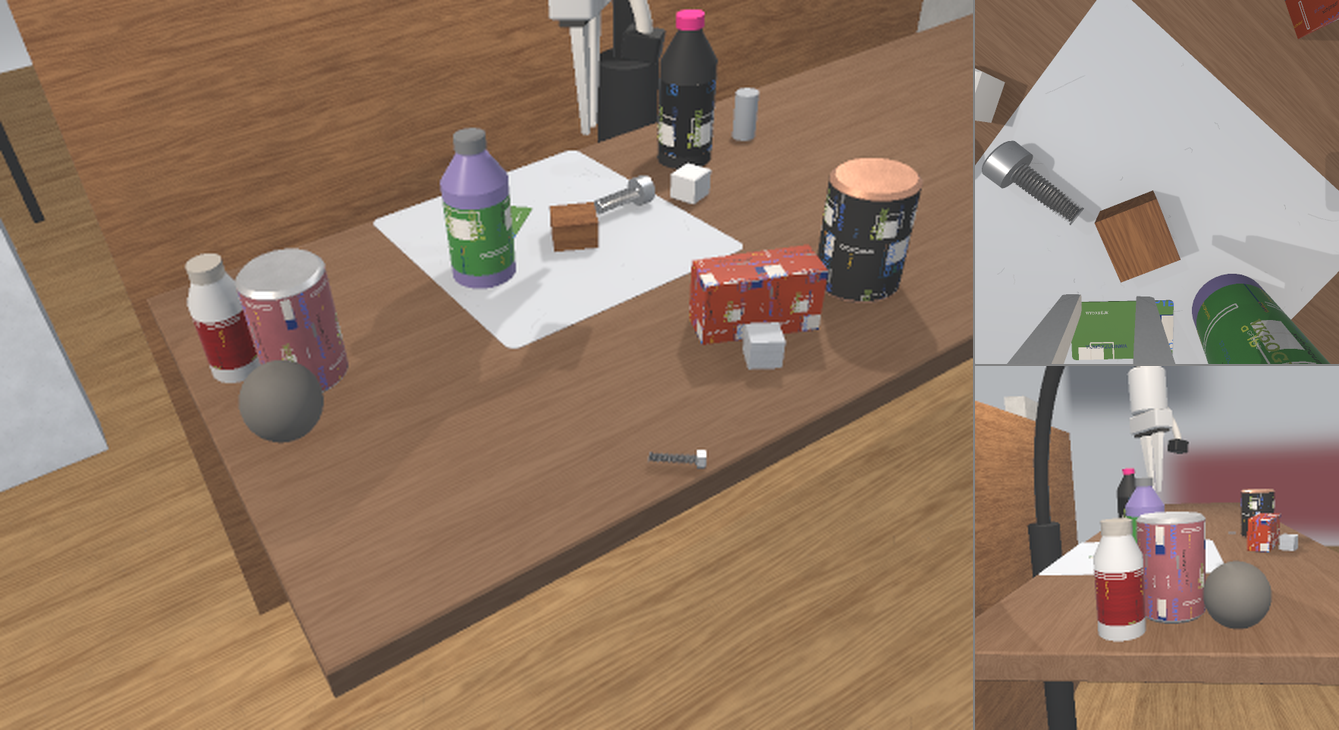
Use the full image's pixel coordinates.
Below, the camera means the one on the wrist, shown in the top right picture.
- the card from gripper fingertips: 15.7 centimeters
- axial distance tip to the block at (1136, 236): 8.8 centimeters
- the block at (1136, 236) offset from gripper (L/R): right by 0.6 centimeters
